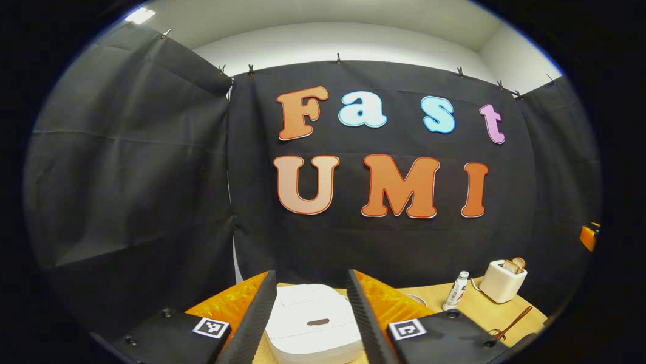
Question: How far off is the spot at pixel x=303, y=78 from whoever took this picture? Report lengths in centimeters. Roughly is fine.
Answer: 99

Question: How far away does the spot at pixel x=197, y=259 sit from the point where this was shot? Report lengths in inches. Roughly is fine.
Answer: 26

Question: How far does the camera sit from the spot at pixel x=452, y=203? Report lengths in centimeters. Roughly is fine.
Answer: 77

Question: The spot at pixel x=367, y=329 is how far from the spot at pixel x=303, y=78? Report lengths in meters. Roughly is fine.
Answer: 1.21

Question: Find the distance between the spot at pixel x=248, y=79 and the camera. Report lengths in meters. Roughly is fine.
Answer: 1.07

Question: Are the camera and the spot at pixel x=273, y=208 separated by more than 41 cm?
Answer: yes

